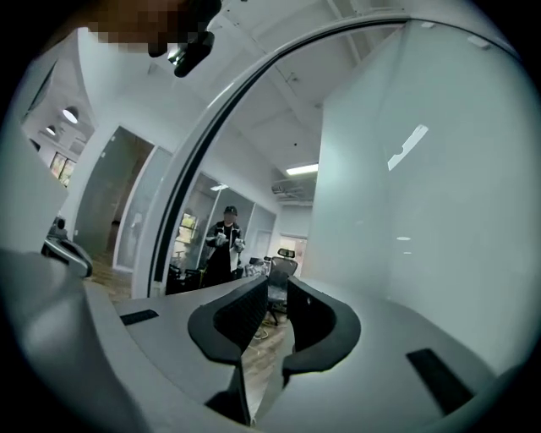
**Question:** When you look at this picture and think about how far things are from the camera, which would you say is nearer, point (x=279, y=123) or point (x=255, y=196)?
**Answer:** Point (x=279, y=123)

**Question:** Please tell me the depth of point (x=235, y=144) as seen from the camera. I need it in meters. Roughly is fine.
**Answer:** 2.8 m

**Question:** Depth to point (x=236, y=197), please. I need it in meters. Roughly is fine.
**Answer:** 2.9 m

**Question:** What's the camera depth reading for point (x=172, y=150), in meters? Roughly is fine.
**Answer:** 1.7 m

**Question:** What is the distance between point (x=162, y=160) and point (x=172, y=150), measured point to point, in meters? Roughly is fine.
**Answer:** 0.2 m

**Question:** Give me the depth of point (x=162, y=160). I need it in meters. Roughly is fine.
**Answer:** 1.7 m

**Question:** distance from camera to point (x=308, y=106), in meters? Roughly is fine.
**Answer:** 1.7 m

